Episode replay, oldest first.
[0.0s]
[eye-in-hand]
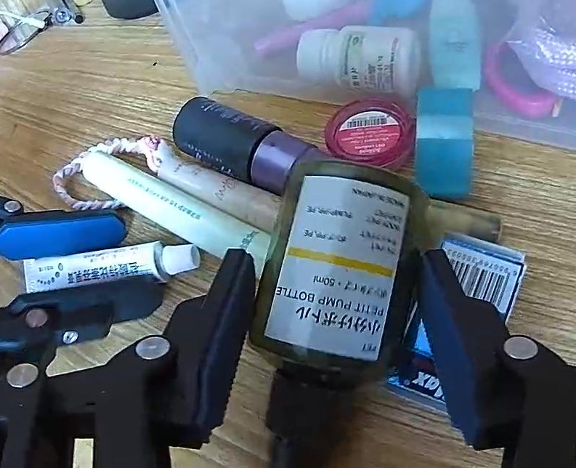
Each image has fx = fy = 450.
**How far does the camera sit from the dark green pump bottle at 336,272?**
approximately 0.105 metres

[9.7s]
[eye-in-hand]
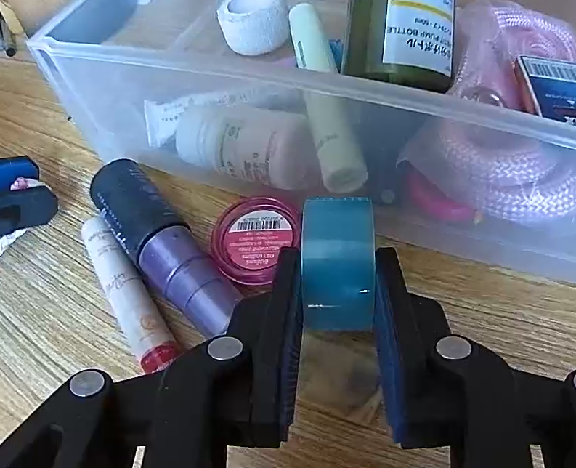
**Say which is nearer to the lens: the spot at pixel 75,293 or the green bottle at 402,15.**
the green bottle at 402,15

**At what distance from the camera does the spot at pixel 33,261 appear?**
approximately 0.190 metres

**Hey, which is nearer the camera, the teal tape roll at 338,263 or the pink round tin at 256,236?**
the teal tape roll

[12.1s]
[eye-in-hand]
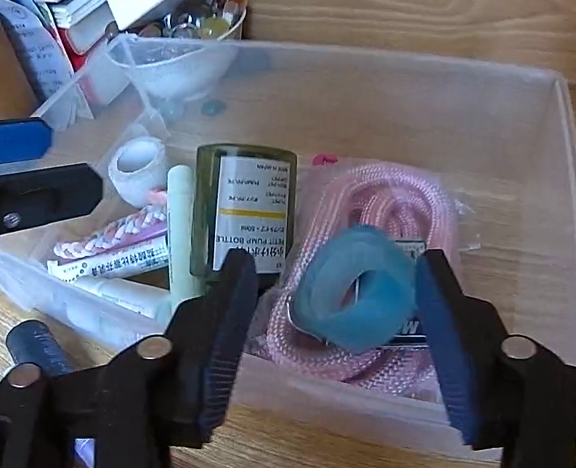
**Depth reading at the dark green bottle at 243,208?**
approximately 0.162 metres

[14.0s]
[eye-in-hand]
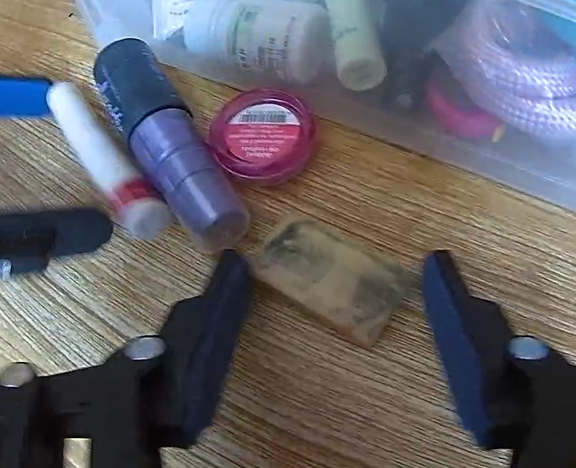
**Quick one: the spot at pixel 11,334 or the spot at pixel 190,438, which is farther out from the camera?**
the spot at pixel 11,334

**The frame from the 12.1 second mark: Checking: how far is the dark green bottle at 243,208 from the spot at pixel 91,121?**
approximately 0.144 metres

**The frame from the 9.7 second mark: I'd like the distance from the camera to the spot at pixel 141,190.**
approximately 0.168 metres

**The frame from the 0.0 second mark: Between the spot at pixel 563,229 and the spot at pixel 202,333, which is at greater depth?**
the spot at pixel 563,229

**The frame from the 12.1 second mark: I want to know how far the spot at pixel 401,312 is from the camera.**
approximately 0.136 metres

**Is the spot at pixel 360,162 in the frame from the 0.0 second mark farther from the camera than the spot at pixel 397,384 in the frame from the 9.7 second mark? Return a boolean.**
true

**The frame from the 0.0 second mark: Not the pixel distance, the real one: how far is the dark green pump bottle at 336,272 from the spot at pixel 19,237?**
approximately 0.123 metres

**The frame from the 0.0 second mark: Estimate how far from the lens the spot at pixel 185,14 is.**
approximately 0.181 metres

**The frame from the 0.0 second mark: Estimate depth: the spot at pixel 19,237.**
approximately 0.151 metres

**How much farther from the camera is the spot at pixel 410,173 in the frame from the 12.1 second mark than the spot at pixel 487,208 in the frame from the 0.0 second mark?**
0.056 metres

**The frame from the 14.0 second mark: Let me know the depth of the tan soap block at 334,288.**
approximately 0.121 metres

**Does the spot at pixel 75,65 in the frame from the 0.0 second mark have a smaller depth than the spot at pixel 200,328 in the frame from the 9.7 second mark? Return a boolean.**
false

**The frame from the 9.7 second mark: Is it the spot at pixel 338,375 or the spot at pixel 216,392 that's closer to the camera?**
the spot at pixel 216,392

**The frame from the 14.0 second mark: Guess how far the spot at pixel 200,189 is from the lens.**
approximately 0.129 metres

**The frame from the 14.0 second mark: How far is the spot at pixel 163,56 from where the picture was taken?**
approximately 0.173 metres

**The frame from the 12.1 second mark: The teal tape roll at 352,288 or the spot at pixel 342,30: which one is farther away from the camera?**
the spot at pixel 342,30

